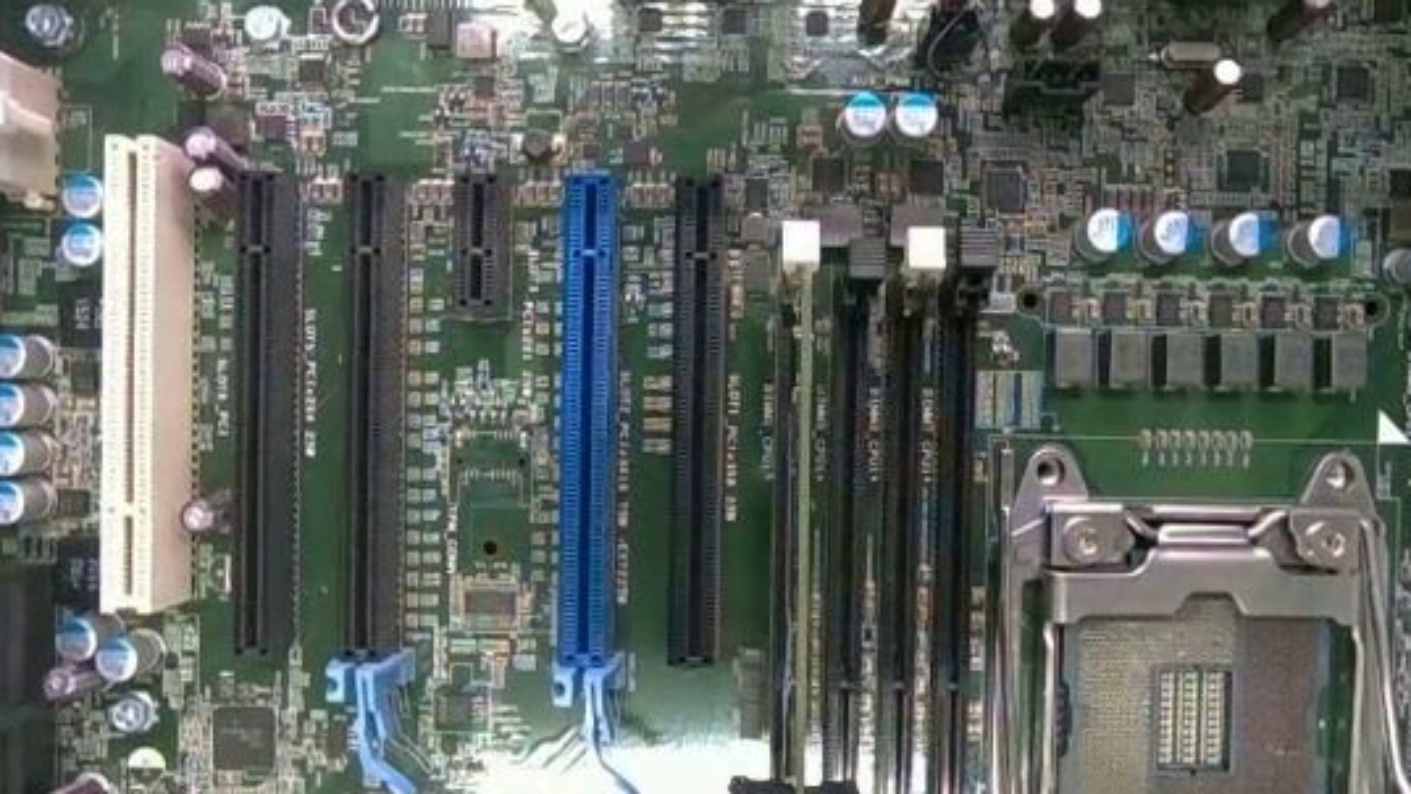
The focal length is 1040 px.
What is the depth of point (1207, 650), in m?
0.197
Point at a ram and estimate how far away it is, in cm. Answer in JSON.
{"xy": [789, 574], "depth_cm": 19.7}
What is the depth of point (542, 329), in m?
0.198
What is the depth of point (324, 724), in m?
0.200
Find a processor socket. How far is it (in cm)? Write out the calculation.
Location: (1199, 711)
Opposite edges: (993, 710), (1400, 720)
Size in the image = sqrt((1400 - 993)^2 + (720 - 710)^2) = 407 px
True size: about 7.7 cm
Distance from the camera = focal length * true size / size in the image = 1040 * 7.7 / 407 = 19.7 cm
